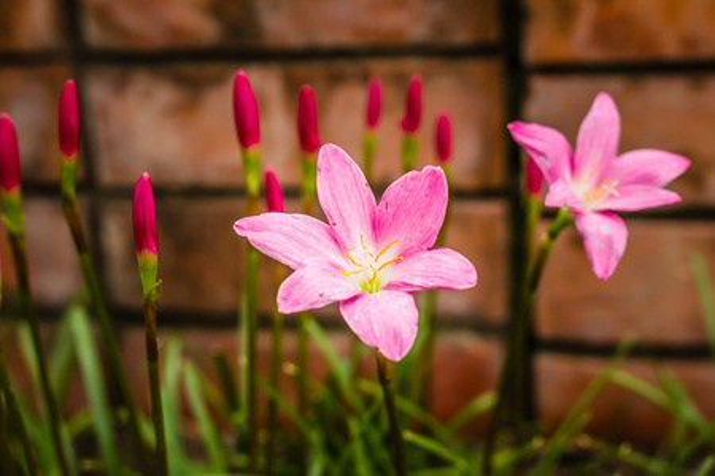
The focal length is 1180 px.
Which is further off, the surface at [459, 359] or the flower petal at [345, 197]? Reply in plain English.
The surface at [459, 359], I'd say.
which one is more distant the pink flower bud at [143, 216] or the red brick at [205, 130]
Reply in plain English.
The red brick is more distant.
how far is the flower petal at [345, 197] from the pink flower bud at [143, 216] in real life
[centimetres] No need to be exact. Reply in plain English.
Close to 6 cm.
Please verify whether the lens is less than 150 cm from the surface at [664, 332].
Yep
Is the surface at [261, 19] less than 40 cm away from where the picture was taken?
Nope
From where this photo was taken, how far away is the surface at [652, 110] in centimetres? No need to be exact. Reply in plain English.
Maybe 58 cm.
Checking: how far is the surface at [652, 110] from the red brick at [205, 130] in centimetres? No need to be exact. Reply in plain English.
roughly 23 cm
